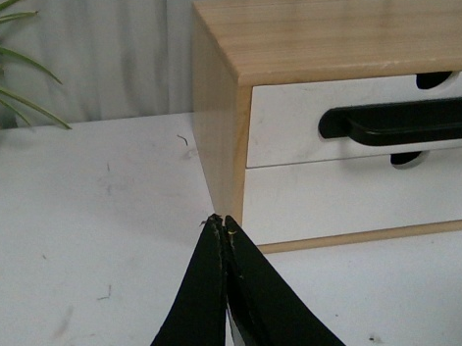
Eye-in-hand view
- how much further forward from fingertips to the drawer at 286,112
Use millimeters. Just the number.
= 212
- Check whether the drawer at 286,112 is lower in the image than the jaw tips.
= no
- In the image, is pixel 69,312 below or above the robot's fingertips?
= below
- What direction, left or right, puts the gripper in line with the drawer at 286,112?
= right
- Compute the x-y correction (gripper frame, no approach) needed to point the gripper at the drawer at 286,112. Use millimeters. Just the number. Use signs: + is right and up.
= 85, -78
